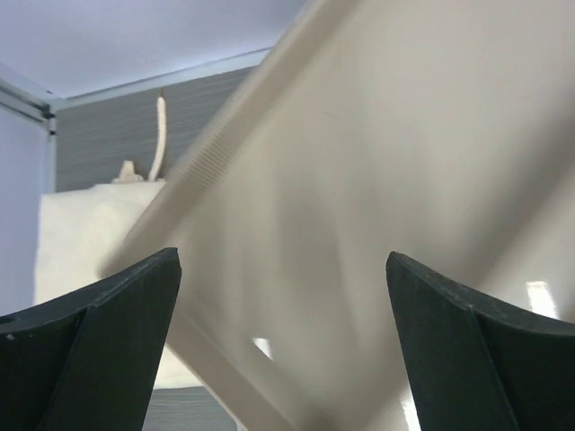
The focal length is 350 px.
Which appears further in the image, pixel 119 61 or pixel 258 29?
pixel 119 61

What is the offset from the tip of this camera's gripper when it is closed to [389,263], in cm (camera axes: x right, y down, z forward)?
(4.5, 0.2, -0.2)

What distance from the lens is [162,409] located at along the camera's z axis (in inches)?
17.45

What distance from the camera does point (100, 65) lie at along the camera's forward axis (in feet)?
1.619

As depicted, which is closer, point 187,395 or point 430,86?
point 430,86

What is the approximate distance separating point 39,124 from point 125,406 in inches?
24.93

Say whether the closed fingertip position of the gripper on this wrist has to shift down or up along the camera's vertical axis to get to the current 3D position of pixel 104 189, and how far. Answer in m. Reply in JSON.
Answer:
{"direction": "up", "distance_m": 0.052}

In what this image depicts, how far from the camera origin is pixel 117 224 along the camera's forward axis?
43.4 cm

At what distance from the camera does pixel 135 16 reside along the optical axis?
41.5 cm

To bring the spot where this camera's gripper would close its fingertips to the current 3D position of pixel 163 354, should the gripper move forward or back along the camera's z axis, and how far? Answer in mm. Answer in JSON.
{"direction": "forward", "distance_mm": 261}

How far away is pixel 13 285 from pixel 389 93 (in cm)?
56.4

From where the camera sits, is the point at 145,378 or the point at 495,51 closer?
the point at 145,378

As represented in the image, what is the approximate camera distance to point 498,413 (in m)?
0.074

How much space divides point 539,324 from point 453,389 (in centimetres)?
3.0

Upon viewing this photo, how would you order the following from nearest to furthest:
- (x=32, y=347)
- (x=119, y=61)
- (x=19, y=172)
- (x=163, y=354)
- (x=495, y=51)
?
(x=32, y=347)
(x=495, y=51)
(x=163, y=354)
(x=119, y=61)
(x=19, y=172)

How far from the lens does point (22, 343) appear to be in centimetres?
6.1

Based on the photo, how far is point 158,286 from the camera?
0.124m

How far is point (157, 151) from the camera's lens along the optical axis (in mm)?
495

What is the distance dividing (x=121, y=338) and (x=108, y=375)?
1.0 cm

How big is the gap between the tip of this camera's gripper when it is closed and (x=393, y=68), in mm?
174

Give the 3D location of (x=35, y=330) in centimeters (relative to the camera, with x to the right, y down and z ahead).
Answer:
(-4.6, 2.1, 6.4)

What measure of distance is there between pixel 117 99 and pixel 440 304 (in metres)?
0.563

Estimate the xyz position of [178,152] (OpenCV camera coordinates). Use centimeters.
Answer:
(-15.3, -9.1, 49.2)

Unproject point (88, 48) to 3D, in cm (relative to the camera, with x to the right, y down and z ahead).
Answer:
(-26.3, -22.2, 46.0)

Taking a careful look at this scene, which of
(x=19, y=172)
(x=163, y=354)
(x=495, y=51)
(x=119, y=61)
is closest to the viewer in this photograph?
(x=495, y=51)

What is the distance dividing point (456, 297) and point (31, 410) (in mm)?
99

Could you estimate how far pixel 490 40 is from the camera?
0.235 metres
